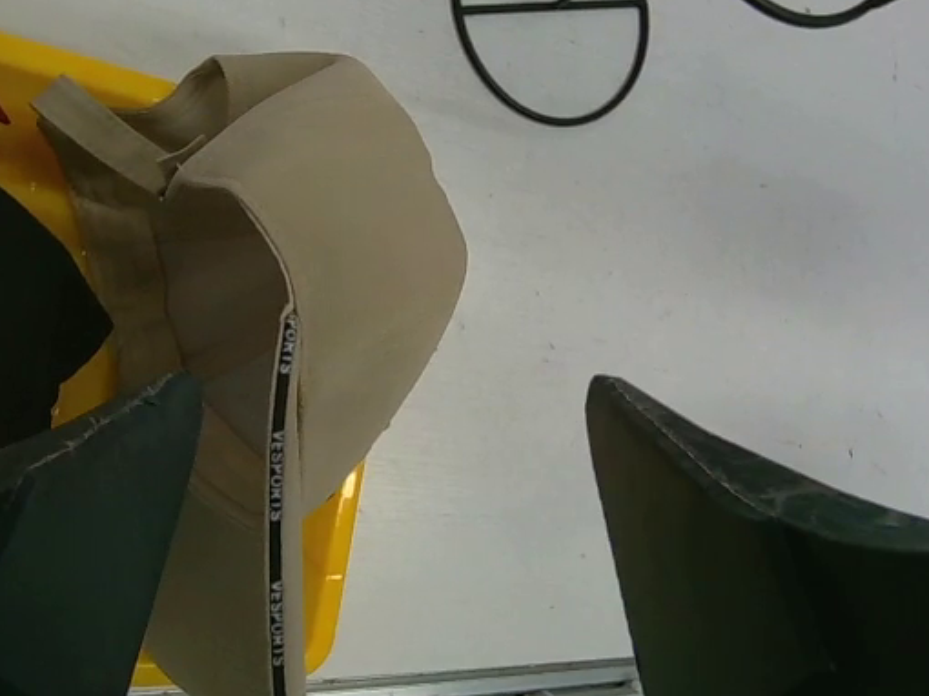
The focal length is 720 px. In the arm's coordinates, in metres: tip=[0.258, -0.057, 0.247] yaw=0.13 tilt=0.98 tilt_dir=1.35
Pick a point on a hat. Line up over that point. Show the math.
Hat: pixel (274, 239)
Spot straight below the gripper: (314, 375)
Gap right in the image ~ -0.013 m
Gap up in the image ~ 0.035 m
Image right, in the arm's axes = (cos(yaw), sin(yaw)) = (cos(0.13), sin(0.13)) = (0.992, 0.130)
Image up, in the arm's axes = (-sin(yaw), cos(yaw)) = (-0.130, 0.992)
Move = gap right * image right + gap up * image up = -0.013 * (0.992, 0.130) + 0.035 * (-0.130, 0.992) = (-0.017, 0.033) m
Target = tip + move = (0.258, -0.057) + (-0.017, 0.033) = (0.241, -0.024) m
Length of the move = sqrt((-0.017)**2 + 0.033**2) = 0.037 m
Lined up already (within 0.02 m)? 0.037 >= 0.02, so no
